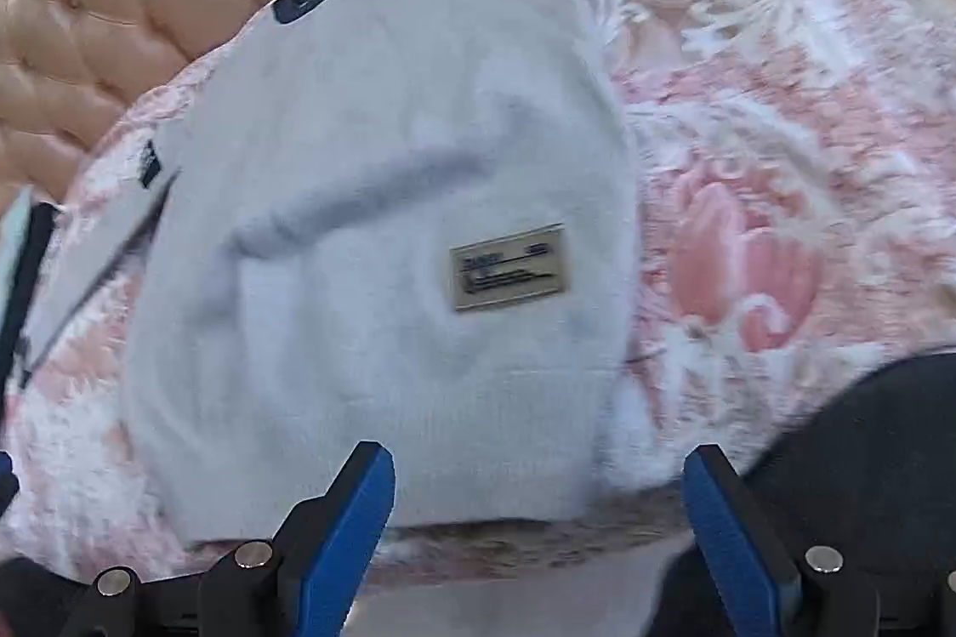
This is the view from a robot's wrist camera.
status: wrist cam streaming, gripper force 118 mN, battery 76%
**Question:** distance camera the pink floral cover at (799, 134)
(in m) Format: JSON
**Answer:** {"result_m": 0.178}

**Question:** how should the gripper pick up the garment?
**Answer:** Pinch a fold of the fabric gently and lift slowly so the knit doesn't snag or stretch.

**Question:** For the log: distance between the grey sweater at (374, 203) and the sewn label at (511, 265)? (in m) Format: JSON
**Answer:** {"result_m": 0.071}

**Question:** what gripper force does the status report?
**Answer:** 118 mN

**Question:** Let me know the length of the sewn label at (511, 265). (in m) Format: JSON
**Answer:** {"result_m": 0.043}

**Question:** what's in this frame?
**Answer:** A light grey sweater lies on a fluffy pink and white cover, with the gripper's two blue-padded jaws open in front of it.

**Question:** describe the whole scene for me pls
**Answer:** A pale knit top is spread out on a plush pink and white floral cover, with a tan tufted surface in the upper left corner. Black and blue gripper fingers reach in from the bottom, and dark shapes sit near the lower corners. The image is a bit blurry.

